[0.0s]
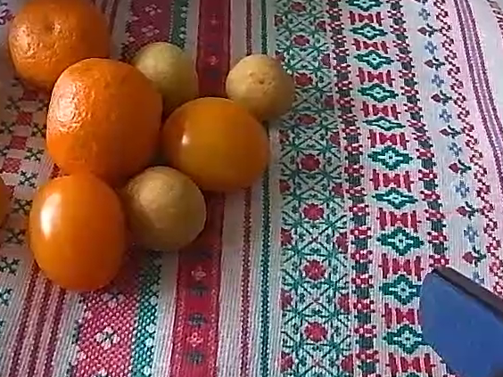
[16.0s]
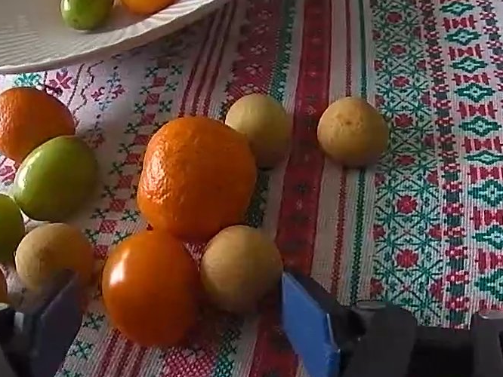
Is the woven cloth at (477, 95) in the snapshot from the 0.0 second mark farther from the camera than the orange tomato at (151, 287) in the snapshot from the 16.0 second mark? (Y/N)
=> Y
